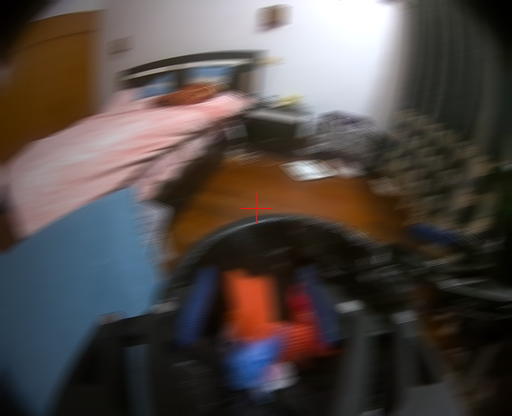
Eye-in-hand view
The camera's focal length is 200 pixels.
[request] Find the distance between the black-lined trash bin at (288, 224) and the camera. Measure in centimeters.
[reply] 32.6
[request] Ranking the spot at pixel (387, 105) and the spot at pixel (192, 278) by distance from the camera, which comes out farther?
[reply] spot at pixel (387, 105)
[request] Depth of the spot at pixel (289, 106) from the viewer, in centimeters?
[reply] 162.4
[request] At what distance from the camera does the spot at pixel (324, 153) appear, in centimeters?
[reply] 174.1
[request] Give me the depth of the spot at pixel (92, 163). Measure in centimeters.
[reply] 49.0
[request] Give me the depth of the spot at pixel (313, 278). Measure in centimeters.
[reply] 10.5
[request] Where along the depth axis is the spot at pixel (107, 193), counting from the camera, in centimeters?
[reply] 51.7
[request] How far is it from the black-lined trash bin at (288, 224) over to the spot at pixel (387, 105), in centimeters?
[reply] 206.7
